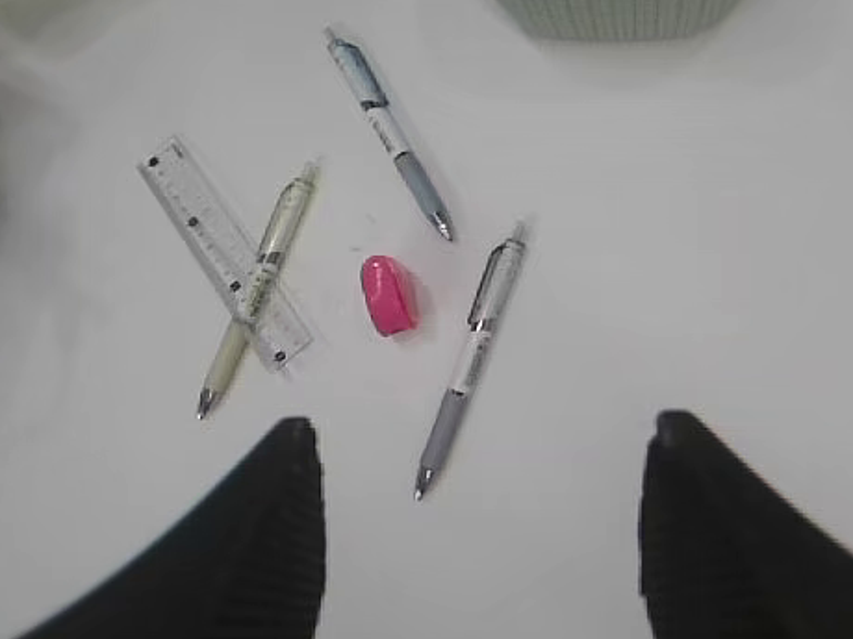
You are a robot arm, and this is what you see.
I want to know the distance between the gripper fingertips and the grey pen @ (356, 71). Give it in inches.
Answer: 16.6 inches
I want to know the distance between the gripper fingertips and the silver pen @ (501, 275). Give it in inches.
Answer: 13.7 inches
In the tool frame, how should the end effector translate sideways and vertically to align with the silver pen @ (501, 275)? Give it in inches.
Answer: 0.7 inches to the right, 5.2 inches down
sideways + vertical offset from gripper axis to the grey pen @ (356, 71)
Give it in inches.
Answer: 2.4 inches to the left, 1.9 inches down
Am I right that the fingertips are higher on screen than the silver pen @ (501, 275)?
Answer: no
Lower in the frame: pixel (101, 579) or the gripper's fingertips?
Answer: pixel (101, 579)
